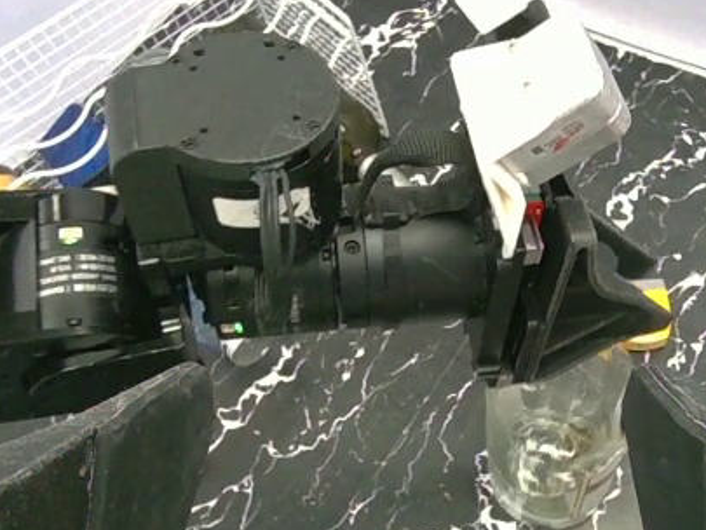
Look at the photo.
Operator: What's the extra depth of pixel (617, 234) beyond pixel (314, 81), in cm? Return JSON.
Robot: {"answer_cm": 10.7}
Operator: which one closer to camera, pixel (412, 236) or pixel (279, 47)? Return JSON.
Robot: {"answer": "pixel (279, 47)"}
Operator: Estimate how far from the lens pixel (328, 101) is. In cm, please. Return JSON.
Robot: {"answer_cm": 23.3}
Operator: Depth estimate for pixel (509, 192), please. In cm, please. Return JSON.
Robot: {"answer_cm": 24.2}
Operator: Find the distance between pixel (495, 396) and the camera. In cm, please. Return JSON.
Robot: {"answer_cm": 48.3}
